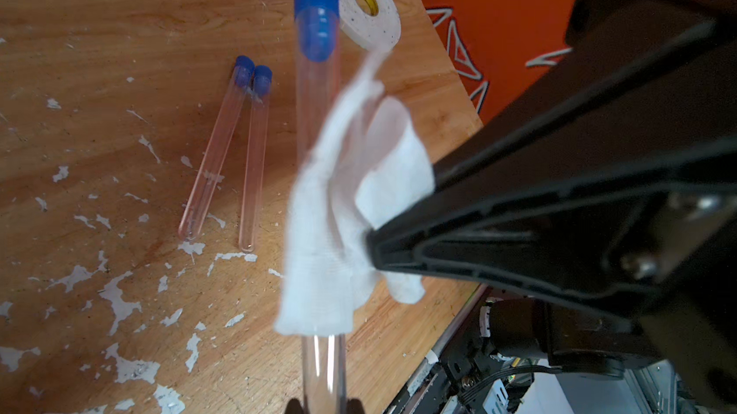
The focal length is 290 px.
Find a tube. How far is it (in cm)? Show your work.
Location: (242, 73)
Endpoints: (185, 240), (248, 58)
Span in pixels = sqrt((248 - 185)^2 + (240 - 58)^2) = 193 px
Actual span: about 16.3 cm
Depth = focal length * actual span / span in pixels = 290 * 16.3 / 193 = 24.5 cm
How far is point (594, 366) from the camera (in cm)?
27.0
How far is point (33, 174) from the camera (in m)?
0.174
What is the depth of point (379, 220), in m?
0.082
